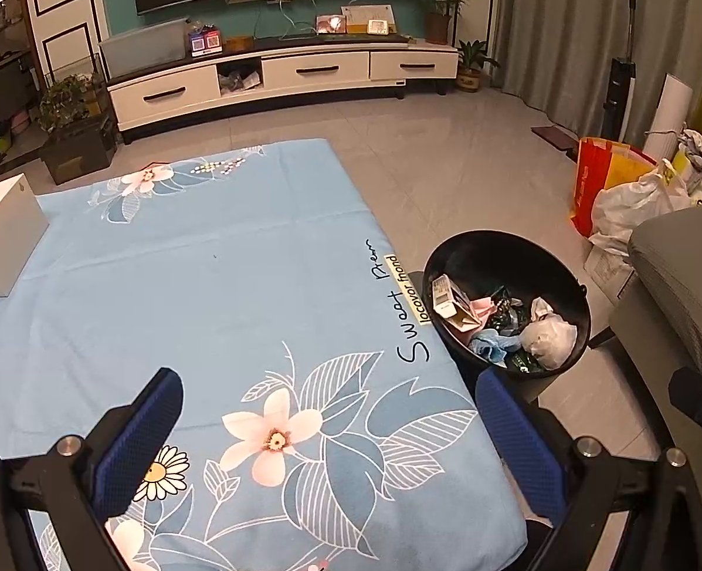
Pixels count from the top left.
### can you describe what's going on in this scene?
it's a living room seen from above a table covered with a blue flowered cloth, with two gripper fingers at the bottom of the view. a black bin with some trash in it sits beside the table, and there are plastic bags by a seat on the right. a long white cabinet with drawers runs along the far wall.

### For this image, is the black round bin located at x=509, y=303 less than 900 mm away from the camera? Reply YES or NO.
YES.

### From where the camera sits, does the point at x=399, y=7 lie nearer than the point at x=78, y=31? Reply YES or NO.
NO.

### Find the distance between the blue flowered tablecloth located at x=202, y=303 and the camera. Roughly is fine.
388 mm.

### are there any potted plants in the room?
yes, there are

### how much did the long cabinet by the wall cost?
can't tell from the photo

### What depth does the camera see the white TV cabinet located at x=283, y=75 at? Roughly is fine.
1669 mm.

